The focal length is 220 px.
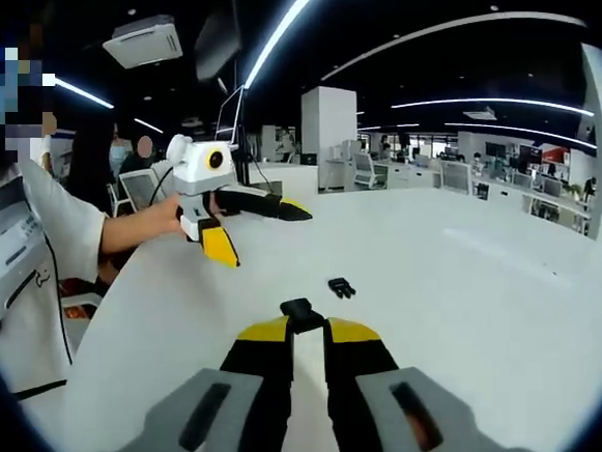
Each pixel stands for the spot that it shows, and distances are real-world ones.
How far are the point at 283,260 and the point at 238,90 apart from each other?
788 millimetres

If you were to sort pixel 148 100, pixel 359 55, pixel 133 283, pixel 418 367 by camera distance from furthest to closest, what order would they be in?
pixel 148 100 → pixel 359 55 → pixel 133 283 → pixel 418 367

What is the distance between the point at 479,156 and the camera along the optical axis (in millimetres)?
3998

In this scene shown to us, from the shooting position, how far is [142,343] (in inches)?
5.45

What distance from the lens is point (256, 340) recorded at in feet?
0.28

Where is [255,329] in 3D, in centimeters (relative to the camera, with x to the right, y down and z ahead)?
(-2.3, 5.0, 9.6)

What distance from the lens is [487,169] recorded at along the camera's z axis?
11.515 ft

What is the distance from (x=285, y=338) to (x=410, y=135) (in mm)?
6232

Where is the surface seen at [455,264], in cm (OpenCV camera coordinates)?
(22.3, 5.7, 25.6)

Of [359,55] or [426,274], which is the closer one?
[426,274]

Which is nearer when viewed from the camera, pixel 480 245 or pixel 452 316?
pixel 452 316

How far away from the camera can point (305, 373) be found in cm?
13.0

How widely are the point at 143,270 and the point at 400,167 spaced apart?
9.986 feet

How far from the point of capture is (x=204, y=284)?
24.3 cm

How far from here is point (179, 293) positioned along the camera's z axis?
22.0 cm

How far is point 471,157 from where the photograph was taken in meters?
4.30

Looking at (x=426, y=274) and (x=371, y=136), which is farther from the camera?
(x=371, y=136)

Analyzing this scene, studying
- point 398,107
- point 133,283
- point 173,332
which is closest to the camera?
point 173,332

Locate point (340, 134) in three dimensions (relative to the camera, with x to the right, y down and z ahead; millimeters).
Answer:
(902, -2139, 4714)

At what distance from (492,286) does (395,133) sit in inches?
239.70

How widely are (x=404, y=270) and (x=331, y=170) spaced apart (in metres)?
4.75

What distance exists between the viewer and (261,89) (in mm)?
4667

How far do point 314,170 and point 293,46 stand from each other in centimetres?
256.0
